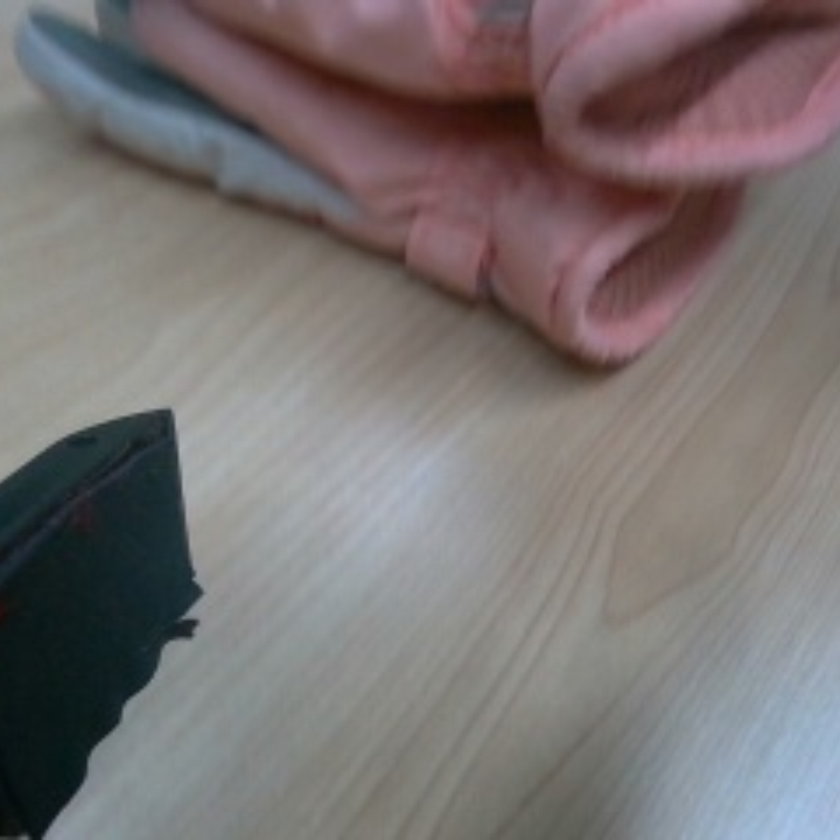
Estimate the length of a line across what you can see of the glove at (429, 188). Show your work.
Actual size: about 21.0 cm
Edge pixels: (19, 43), (695, 283)
Apparent size = sqrt((695 - 19)^2 + (283 - 43)^2) = 717 px
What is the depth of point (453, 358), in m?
0.196
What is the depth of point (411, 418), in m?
0.183
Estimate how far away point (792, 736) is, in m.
0.141
